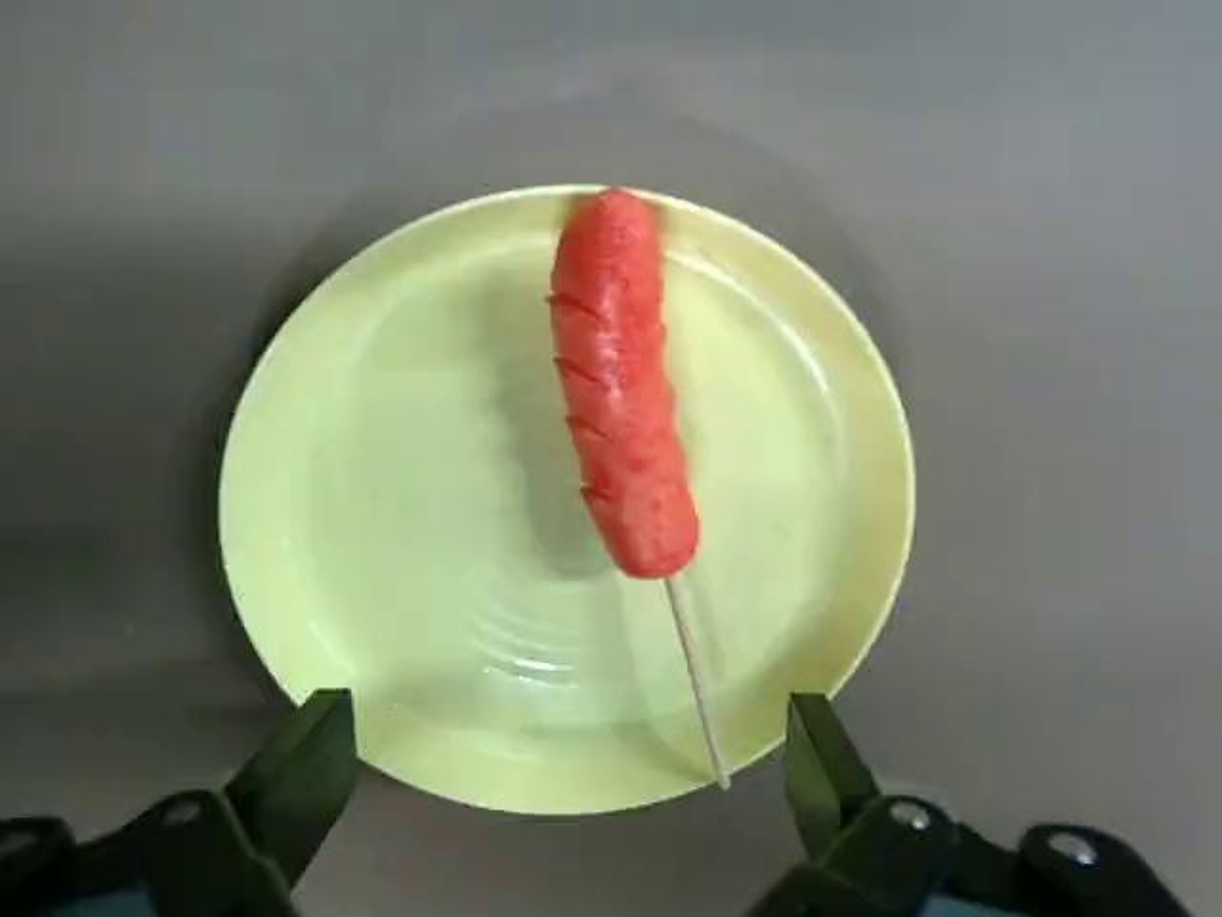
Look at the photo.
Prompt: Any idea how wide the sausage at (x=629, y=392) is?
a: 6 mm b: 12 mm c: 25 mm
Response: c

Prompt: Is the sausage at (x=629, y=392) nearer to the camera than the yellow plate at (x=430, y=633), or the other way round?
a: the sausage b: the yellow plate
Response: a

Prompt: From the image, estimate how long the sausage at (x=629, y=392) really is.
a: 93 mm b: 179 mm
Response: a

